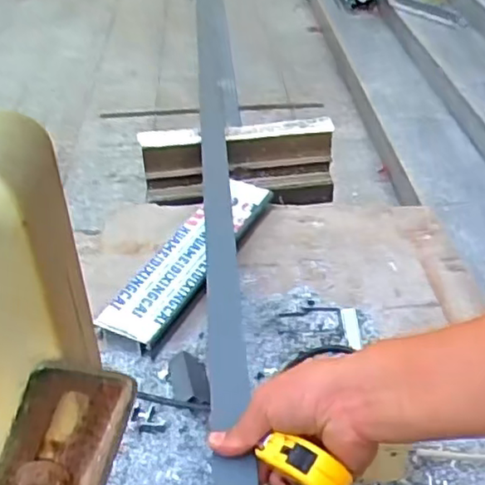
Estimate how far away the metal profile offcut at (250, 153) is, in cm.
107.1
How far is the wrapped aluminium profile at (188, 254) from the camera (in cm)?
86.8
